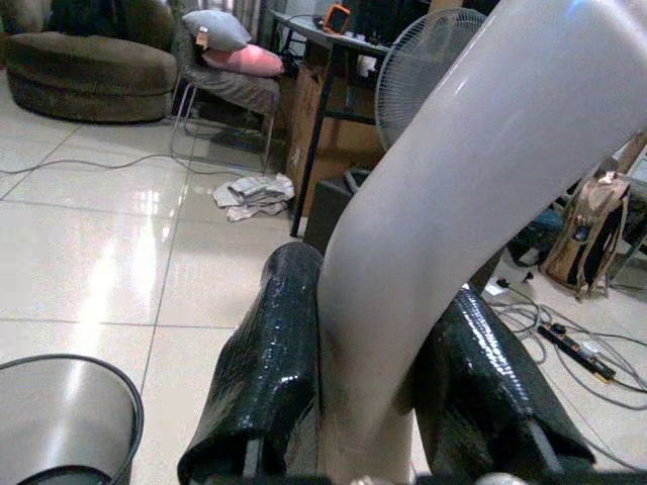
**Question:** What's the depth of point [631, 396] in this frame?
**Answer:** around 43.2 in

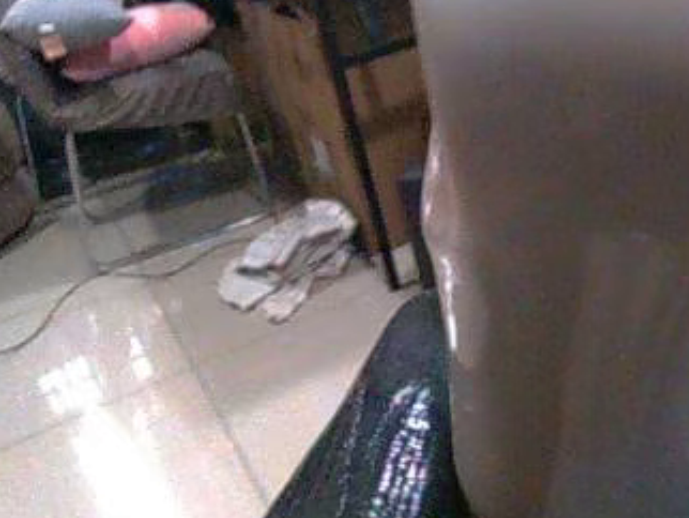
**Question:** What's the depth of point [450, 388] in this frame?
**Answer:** around 2.4 in

